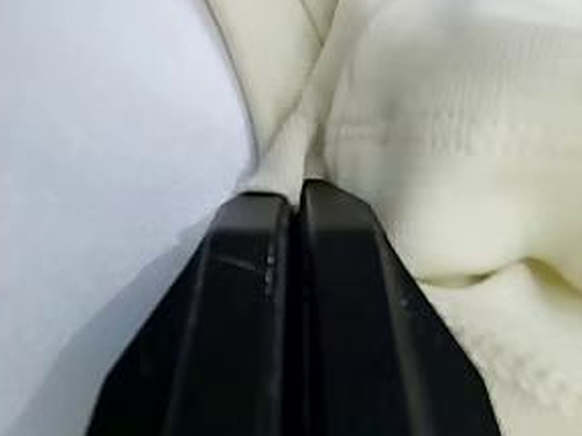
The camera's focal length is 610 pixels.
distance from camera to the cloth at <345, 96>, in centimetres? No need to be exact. 9
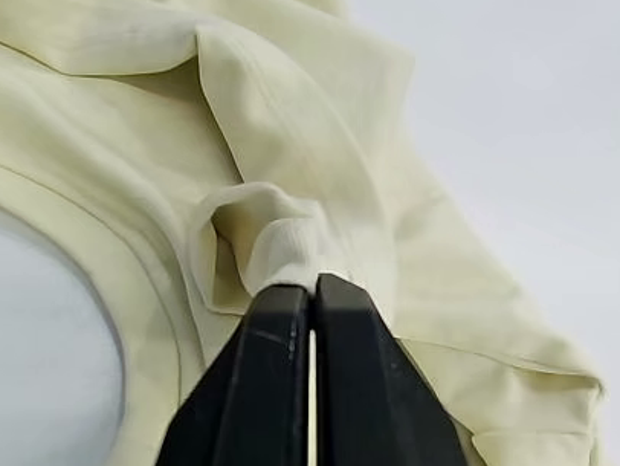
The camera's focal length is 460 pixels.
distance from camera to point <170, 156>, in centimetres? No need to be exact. 17
